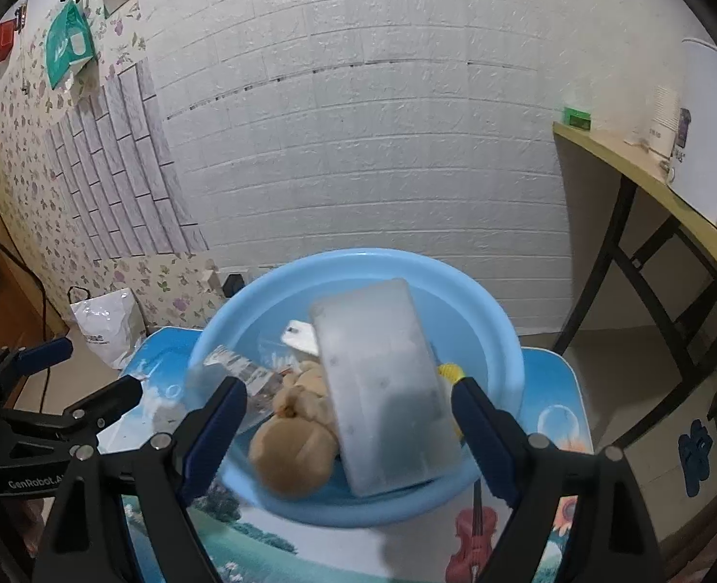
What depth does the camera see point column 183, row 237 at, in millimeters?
755 millimeters or so.
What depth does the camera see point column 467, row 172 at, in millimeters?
571 millimeters or so.
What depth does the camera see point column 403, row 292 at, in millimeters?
163 millimeters or so.
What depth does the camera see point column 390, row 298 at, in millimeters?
163 millimeters or so.
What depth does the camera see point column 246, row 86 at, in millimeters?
482 millimeters or so.
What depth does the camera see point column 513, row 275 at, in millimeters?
729 millimeters or so.
